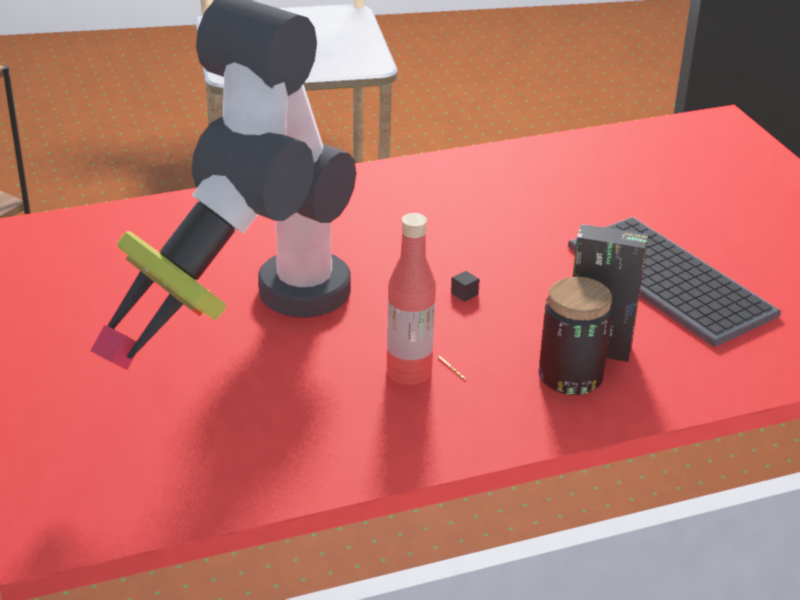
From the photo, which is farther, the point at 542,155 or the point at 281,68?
the point at 542,155

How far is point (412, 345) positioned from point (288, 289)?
0.234 m

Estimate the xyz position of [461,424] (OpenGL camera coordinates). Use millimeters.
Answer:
(77, -155, -1724)

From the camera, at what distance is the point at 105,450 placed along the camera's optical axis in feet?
5.473

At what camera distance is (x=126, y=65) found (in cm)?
422.9

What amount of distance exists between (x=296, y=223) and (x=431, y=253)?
0.274m

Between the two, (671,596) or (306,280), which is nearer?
(671,596)

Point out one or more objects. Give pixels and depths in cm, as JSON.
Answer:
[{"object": "jar", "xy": [575, 335], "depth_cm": 171.7}, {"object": "bottle", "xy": [411, 307], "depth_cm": 171.8}]

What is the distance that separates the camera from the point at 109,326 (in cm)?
163.7

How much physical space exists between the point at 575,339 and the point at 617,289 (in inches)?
4.16

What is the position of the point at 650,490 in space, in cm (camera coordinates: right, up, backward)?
(49.0, -37.3, -271.2)

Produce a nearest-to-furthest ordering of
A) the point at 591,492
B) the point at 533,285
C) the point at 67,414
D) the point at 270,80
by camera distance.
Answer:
1. the point at 270,80
2. the point at 67,414
3. the point at 533,285
4. the point at 591,492

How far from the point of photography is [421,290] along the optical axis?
1.709 meters

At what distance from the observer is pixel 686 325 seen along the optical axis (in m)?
1.899

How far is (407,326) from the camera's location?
1734mm

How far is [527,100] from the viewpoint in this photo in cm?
409.7

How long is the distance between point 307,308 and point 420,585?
723 mm

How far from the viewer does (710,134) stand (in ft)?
7.794
